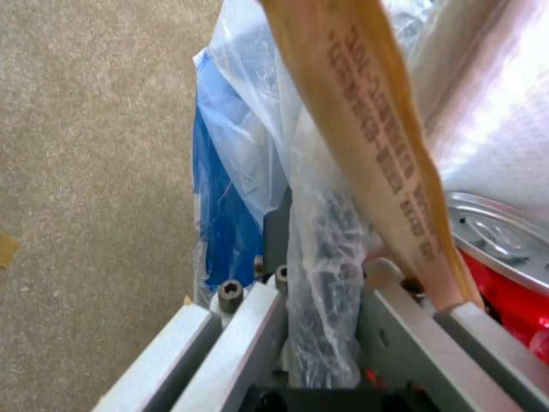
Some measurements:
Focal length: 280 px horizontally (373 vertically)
> The point at 430,237 closer than the point at 39,187?
Yes
> The point at 156,349 closer than the point at 96,258?
Yes
> The point at 54,313 closer than the point at 120,126?
Yes
> What's the distance from my viewpoint to the point at 52,116, in inches? Digits only.
15.6
